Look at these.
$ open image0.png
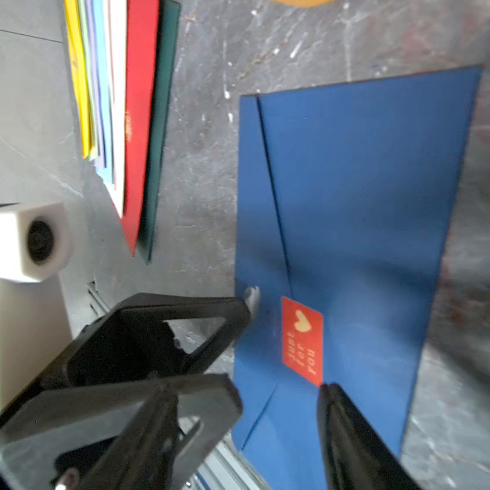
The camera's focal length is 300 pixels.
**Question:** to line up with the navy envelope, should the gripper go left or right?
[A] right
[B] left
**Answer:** A

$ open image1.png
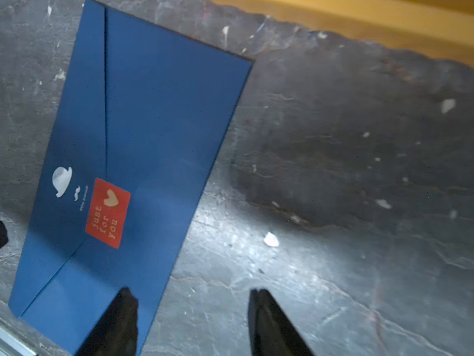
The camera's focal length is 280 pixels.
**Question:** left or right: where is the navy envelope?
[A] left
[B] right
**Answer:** A

